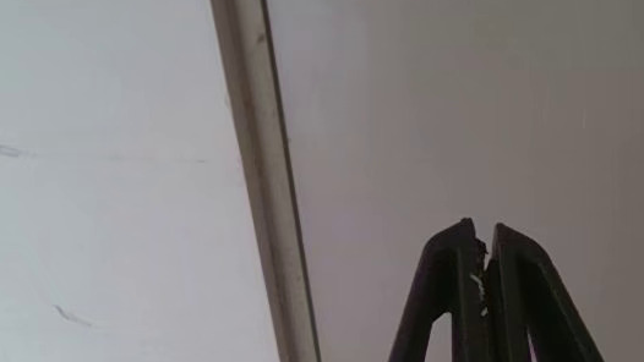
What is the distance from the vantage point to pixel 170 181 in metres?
0.77

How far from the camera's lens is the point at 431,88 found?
2.259 ft

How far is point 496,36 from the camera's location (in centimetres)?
65.2

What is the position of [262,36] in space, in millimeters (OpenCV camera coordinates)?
(-47, -119, 703)

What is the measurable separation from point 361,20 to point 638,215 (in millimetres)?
300

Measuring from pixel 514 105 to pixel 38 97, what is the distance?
41.5cm

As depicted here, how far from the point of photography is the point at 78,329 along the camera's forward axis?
0.91 m

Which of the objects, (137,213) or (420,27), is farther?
(137,213)

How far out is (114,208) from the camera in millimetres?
799

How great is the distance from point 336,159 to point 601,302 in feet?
0.97

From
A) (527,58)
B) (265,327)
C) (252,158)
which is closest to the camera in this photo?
(527,58)

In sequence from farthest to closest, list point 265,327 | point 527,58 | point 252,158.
1. point 265,327
2. point 252,158
3. point 527,58

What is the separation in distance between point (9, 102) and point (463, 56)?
403 millimetres

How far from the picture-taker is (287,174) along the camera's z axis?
2.526 feet

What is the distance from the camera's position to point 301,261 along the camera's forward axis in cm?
82.4

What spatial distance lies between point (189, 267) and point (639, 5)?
0.48 meters

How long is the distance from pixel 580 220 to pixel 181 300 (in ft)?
1.35

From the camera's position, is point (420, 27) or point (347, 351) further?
point (347, 351)

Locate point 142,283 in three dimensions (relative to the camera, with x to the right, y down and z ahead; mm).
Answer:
(-183, 107, 845)

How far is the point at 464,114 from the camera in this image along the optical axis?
69.4 centimetres

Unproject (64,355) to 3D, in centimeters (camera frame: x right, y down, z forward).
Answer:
(-29.3, 20.1, 93.7)

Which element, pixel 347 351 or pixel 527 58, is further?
pixel 347 351

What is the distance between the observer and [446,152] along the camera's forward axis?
0.72m
